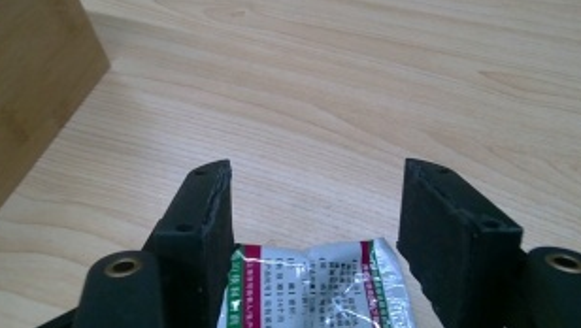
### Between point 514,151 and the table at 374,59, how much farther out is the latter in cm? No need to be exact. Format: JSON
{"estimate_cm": 4}

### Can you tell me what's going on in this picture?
Two dark gripper fingers are positioned on either side of a shiny printed packet on a light wood-grain surface, with a browner wooden piece in the upper left corner.

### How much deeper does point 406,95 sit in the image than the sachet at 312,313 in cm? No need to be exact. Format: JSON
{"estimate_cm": 8}

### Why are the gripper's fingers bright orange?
The gripper's fingers are actually black, not orange.

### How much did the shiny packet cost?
The photo can't tell me that.

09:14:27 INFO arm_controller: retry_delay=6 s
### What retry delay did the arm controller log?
6 s

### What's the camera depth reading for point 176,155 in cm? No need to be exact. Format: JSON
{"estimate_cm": 21}

